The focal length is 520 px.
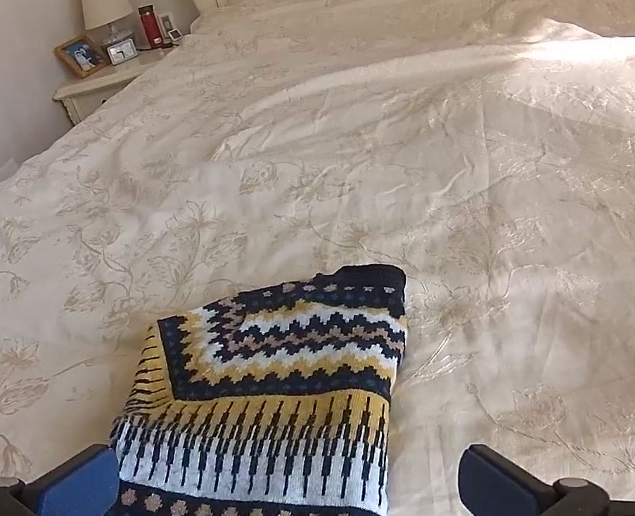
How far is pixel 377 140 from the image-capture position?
70.7 cm

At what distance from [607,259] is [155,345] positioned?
0.42 m

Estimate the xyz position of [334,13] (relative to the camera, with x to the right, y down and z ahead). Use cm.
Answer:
(5.0, -65.8, 130.0)

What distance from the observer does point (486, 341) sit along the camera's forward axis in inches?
15.90

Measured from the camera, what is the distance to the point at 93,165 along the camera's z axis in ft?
2.77

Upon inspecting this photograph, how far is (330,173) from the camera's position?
649 mm

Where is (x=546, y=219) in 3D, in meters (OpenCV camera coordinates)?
(0.234, -0.045, 0.504)

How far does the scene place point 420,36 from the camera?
44.03 inches

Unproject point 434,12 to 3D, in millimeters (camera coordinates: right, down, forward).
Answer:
(300, -638, 1223)

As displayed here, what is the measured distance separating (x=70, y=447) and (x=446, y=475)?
30.8 centimetres

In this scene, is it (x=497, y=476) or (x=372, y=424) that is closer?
(x=497, y=476)

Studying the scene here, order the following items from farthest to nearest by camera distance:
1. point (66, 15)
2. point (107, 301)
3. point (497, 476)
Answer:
point (66, 15)
point (107, 301)
point (497, 476)

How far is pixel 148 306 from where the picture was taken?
526 millimetres

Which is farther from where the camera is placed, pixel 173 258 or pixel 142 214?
pixel 142 214

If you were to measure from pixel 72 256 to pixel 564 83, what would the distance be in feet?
2.61

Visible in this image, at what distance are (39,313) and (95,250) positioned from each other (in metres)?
0.11

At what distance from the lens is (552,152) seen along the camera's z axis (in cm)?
60.5

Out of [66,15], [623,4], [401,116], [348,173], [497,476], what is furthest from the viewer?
[66,15]

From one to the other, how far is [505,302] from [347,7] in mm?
1137

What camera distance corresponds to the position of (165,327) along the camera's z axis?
1.467 ft

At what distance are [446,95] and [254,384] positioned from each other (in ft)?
1.96

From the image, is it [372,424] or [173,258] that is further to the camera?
[173,258]

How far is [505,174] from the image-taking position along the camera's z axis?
0.58m
